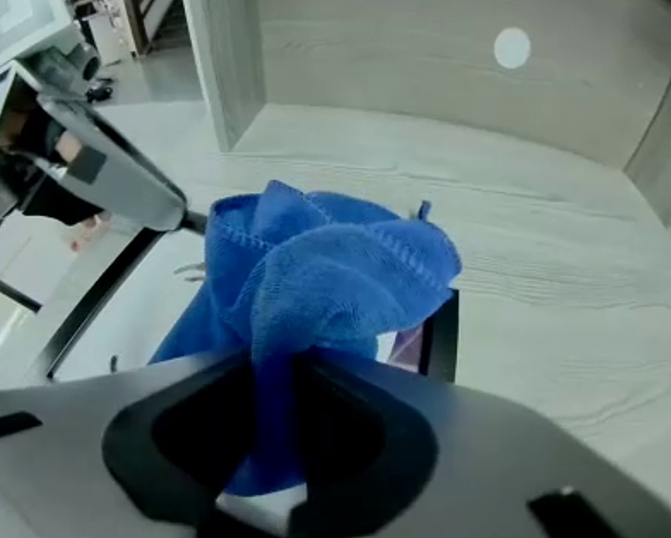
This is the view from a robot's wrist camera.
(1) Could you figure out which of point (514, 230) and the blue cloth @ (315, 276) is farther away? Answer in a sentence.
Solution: Point (514, 230) is farther.
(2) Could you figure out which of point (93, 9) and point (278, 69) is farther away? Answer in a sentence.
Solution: Point (93, 9) is further away.
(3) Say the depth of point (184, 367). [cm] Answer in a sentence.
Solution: The depth is 7.8 cm.
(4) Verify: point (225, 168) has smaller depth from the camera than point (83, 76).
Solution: no
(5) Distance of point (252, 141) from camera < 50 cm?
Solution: yes
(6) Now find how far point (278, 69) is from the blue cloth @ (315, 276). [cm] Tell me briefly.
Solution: Around 29.6 cm, point to point.
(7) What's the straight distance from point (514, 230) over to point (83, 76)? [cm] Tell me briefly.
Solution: Roughly 33.5 cm in a straight line.
